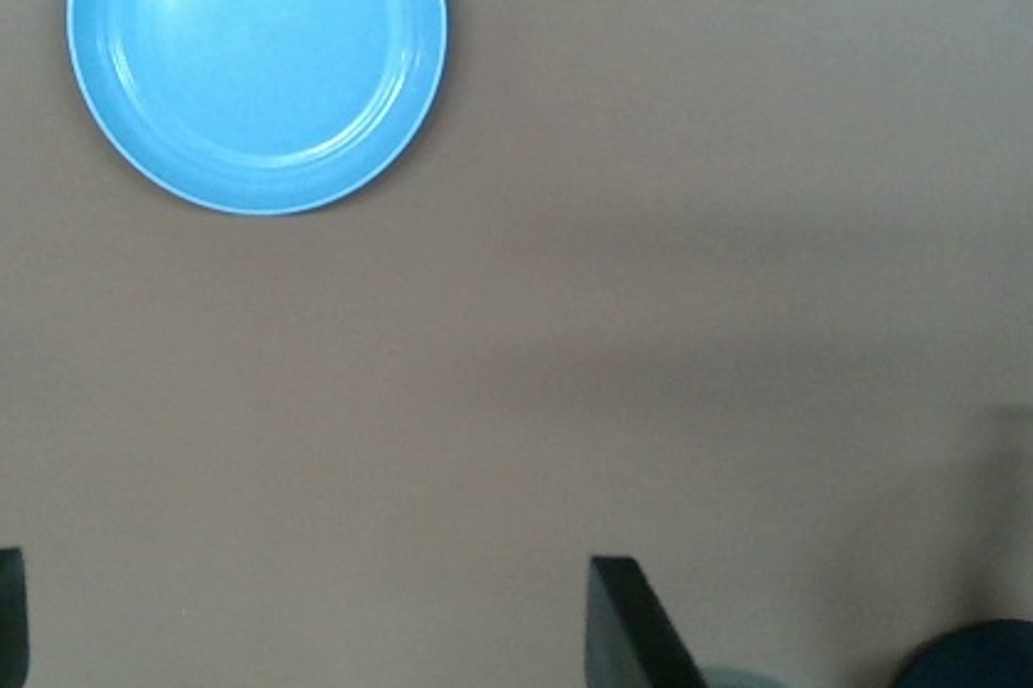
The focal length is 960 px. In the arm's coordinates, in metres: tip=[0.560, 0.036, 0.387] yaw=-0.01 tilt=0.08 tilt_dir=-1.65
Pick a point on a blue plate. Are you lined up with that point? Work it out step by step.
Blue plate: at (260, 28)
Going straight down, the gripper lands at: (356, 200)
Error right in the picture ~ -0.050 m
Error up in the picture ~ 0.097 m
Picture right, in the arm's axes = (cos(yaw), sin(yaw)) = (cos(-0.01), sin(-0.01)) = (1.000, -0.010)
Picture up, in the arm's axes = (-sin(yaw), cos(yaw)) = (0.010, 1.000)
Move = error right * picture right + error up * picture up = -0.050 * (1.000, -0.010) + 0.097 * (0.010, 1.000) = (-0.049, 0.098) m
Goal = tip + move = (0.560, 0.036) + (-0.049, 0.098) = (0.511, 0.134) m
Length of the move = sqrt((-0.049)**2 + 0.098**2) = 0.110 m
Lined up (within 0.02 m)? 0.110 >= 0.02, so no
